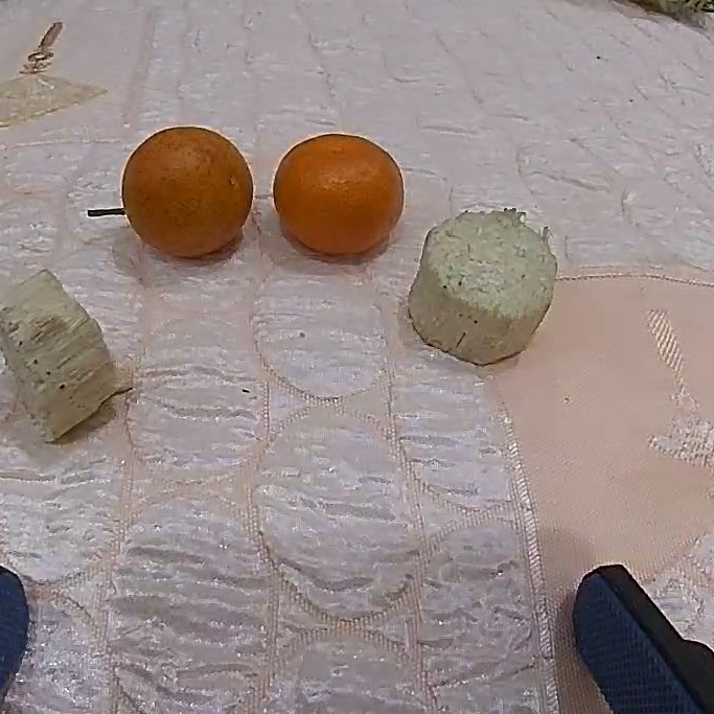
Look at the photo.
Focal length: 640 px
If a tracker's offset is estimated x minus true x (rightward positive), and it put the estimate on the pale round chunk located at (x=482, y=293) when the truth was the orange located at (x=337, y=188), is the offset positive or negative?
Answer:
positive
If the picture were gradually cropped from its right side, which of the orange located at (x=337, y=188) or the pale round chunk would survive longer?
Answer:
the orange
